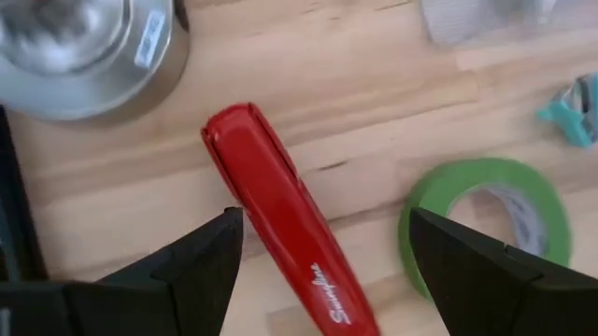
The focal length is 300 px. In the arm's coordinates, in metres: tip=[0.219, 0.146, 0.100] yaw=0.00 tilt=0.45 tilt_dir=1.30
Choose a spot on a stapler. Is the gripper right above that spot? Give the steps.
Stapler: at (281, 224)
Going straight down, the gripper lands at: (306, 214)
Offset right in the image ≈ -0.014 m
Offset up in the image ≈ -0.005 m
Image right, in the arm's axes = (cos(yaw), sin(yaw)) = (cos(0.00), sin(0.00)) = (1.000, 0.000)
Image up, in the arm's axes = (-sin(yaw), cos(yaw)) = (0.000, 1.000)
Move = offset right × image right + offset up × image up = -0.014 × (1.000, 0.000) + (-0.005) × (0.000, 1.000) = (-0.014, -0.005) m
New position = tip + move = (0.219, 0.146) + (-0.014, -0.005) = (0.205, 0.141) m
Length of the move = √((-0.014)² + (-0.005)²) = 0.015 m
Lined up (within 0.02 m)? 0.015 < 0.02, so yes
